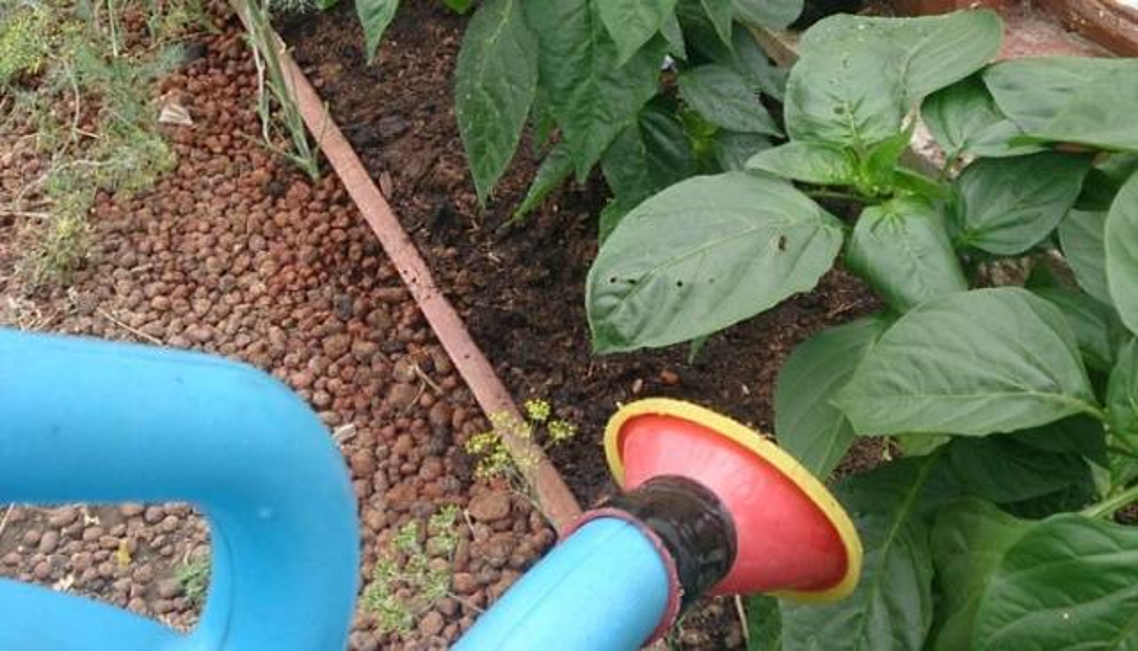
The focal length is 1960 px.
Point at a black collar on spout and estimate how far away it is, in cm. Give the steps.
Location: (685, 529)
Edge pixels: (644, 482), (722, 577)
Size in the image = sqrt((722 - 644)**2 + (577 - 482)**2) = 123 px
Physical size ~ 4.3 cm
Distance = focal length * physical size / size in the image = 1960 * 4.3 / 123 = 68.5 cm
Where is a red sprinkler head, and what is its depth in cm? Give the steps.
Location: (747, 493)
Edge pixels: (625, 406), (856, 584)
Size in the image = sqrt((856 - 625)**2 + (584 - 406)**2) = 292 px
Physical size ~ 10.7 cm
Distance = focal length * physical size / size in the image = 1960 * 10.7 / 292 = 71.8 cm
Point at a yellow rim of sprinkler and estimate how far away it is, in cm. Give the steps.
Location: (763, 454)
Edge pixels: (637, 401), (861, 555)
Size in the image = sqrt((861 - 637)**2 + (555 - 401)**2) = 272 px
Physical size ~ 9.9 cm
Distance = focal length * physical size / size in the image = 1960 * 9.9 / 272 = 71.3 cm
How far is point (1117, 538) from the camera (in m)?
0.743
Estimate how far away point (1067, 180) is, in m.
0.847
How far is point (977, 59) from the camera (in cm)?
89.1
